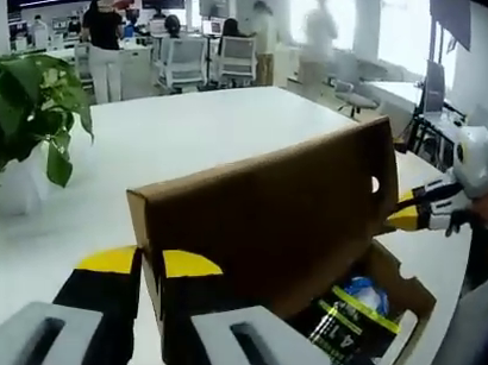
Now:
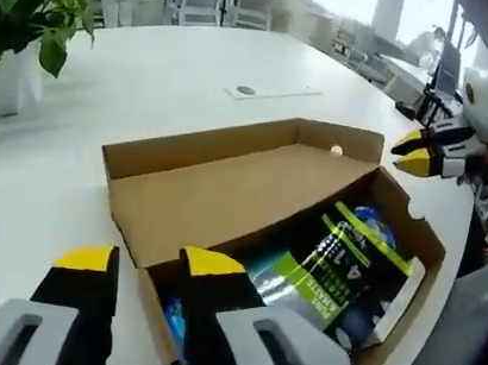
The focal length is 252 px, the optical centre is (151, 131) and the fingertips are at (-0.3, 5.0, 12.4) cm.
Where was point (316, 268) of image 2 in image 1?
[314, 342]
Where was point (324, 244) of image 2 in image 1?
[321, 324]
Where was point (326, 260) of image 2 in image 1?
[322, 337]
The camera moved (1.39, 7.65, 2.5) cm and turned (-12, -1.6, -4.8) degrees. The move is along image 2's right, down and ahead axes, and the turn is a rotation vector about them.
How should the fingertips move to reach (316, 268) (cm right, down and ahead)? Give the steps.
In image 1: (314, 342)
Lens distortion: too large to triangulate
Depth by eye ≈ 14.9 cm
Right of the camera ≈ 13.4 cm
Down from the camera ≈ 11.1 cm
Offset = (right, down, depth) − fingertips = (13.4, 11.1, 14.9) − (-0.3, 5.0, 12.4) = (13.7, 6.1, 2.5) cm
Between the fingers? no
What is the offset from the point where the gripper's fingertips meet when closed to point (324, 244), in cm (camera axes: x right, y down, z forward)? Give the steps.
In image 1: (321, 324)
Lens distortion: too large to triangulate
Depth by eye ≈ 16.2 cm
Right of the camera ≈ 14.9 cm
Down from the camera ≈ 9.7 cm
Offset = (right, down, depth) − fingertips = (14.9, 9.7, 16.2) − (-0.3, 5.0, 12.4) = (15.2, 4.7, 3.8) cm
Between the fingers? no
